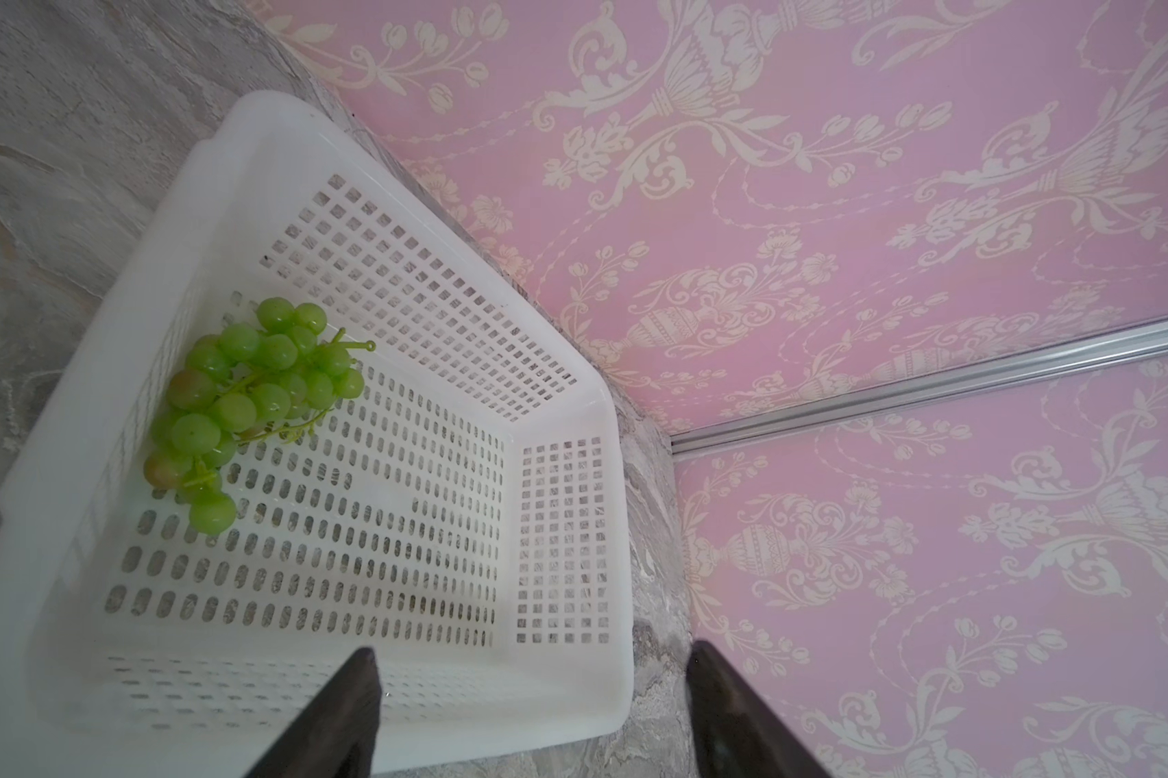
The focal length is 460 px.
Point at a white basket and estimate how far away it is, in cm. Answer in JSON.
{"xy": [428, 535], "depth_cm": 35.5}
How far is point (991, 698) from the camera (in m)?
0.57
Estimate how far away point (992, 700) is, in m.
0.57
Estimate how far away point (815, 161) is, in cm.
44.6
